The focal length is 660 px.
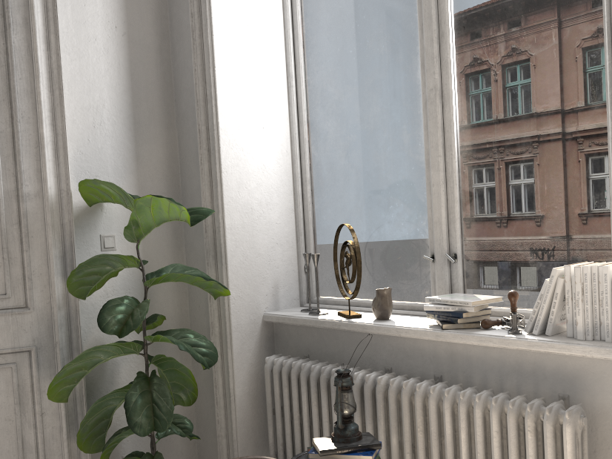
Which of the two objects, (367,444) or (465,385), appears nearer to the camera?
(367,444)

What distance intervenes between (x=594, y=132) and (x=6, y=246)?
2.44m

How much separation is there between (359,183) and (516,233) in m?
0.84

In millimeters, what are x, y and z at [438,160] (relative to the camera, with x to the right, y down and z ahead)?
(554, -288, 2798)

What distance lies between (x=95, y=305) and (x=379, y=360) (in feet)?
4.42

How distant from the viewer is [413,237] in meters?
2.96

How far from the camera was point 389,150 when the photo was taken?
3045mm

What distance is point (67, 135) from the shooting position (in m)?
2.94

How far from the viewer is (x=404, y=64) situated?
2959mm

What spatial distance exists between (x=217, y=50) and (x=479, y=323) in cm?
174

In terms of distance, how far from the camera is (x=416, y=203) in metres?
2.95

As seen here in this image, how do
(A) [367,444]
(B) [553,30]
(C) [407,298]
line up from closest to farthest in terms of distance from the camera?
(A) [367,444] → (B) [553,30] → (C) [407,298]

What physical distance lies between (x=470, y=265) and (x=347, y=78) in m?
1.10

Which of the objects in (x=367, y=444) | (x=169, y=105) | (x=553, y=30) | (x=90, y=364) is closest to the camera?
(x=367, y=444)

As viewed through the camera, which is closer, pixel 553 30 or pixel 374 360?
pixel 553 30

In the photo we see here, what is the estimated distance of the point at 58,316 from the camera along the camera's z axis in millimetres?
2913

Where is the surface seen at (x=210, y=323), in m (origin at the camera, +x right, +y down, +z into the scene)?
(-0.47, 0.46, 3.19)

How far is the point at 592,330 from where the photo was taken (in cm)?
217

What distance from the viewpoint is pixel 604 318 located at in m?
2.15

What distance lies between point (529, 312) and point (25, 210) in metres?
2.17

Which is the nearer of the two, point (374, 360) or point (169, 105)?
point (374, 360)

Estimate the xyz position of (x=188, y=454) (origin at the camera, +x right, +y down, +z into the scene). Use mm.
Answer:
(-614, 1175, 3374)

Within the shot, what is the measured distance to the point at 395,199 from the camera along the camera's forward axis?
3032 millimetres
